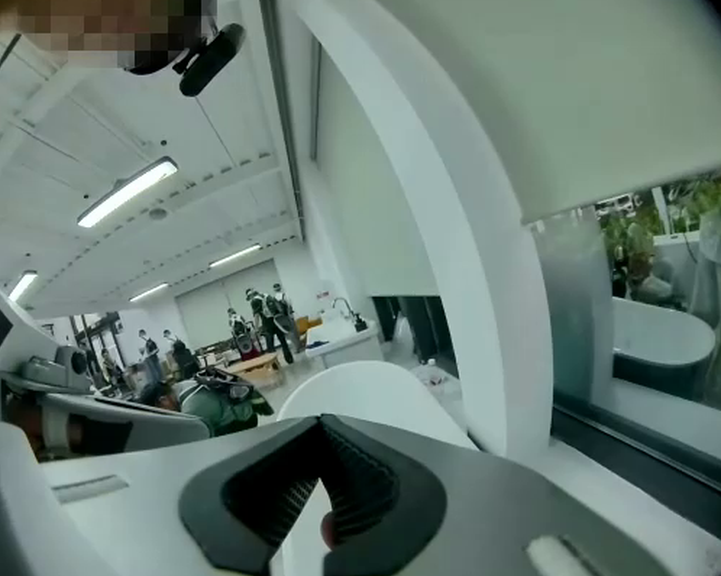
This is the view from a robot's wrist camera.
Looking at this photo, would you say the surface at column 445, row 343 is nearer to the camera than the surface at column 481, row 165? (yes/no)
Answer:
No
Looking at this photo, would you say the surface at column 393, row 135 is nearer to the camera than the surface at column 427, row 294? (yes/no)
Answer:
Yes
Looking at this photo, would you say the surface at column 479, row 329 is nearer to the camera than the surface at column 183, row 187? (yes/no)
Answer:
Yes
